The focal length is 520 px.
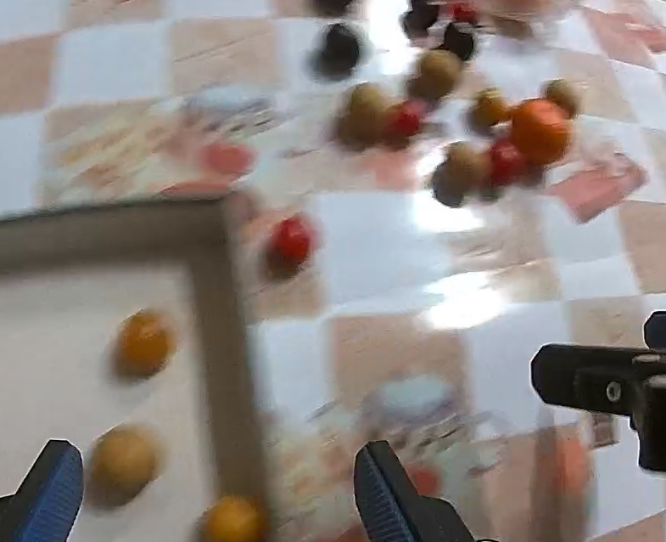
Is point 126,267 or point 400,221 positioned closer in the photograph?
point 126,267

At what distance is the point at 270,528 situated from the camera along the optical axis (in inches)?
6.76

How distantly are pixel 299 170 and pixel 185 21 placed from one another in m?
0.124

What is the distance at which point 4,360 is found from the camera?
191mm

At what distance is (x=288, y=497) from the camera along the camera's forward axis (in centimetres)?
20.2

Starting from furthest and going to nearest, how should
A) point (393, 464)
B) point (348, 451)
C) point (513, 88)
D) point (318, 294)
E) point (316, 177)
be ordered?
1. point (513, 88)
2. point (316, 177)
3. point (318, 294)
4. point (348, 451)
5. point (393, 464)

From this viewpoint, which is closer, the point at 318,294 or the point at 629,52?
the point at 318,294

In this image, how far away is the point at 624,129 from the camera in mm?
330

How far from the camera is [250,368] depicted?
0.192m

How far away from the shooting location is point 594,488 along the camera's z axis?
0.233m

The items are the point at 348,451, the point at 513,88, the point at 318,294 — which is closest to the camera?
the point at 348,451

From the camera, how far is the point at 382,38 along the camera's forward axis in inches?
12.09

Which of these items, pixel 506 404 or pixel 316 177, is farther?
pixel 316 177

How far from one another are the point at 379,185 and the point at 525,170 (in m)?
0.096

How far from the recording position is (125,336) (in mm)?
192

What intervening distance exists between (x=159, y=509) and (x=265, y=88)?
0.217 meters

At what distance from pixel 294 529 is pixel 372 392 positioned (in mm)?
68

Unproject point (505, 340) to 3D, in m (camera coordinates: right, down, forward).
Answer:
(0.086, 0.032, 0.249)

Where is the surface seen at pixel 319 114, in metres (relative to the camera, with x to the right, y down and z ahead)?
(-0.005, -0.084, 0.274)

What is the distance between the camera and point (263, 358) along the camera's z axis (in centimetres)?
22.1

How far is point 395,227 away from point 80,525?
7.76 inches

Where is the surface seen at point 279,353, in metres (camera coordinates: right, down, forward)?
(-0.023, 0.036, 0.223)

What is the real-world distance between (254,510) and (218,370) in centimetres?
6.1
